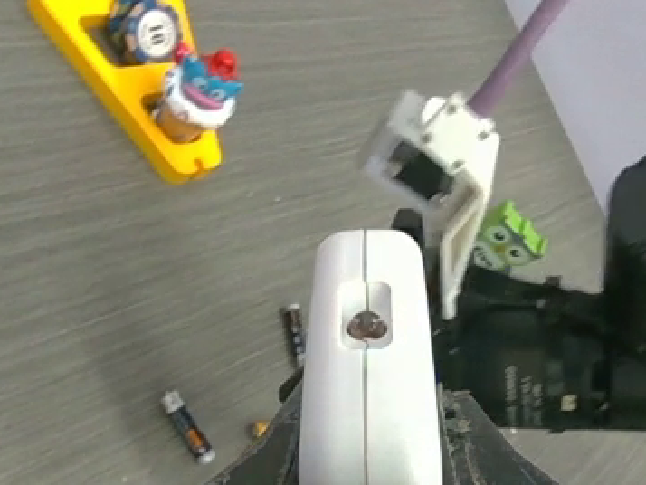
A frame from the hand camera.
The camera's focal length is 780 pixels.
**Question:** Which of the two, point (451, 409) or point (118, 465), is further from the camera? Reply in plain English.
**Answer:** Point (118, 465) is further.

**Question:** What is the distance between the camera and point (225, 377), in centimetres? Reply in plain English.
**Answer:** About 45.4 centimeters from the camera.

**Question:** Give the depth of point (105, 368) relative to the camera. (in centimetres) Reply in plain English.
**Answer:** Maybe 41.4 centimeters.

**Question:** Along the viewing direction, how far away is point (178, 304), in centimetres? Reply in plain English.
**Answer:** Its depth is about 45.4 centimeters.

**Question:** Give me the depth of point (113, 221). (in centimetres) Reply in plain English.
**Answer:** I'd say 45.0 centimeters.

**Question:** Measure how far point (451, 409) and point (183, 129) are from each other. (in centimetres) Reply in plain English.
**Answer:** Best guess: 37.1 centimeters.

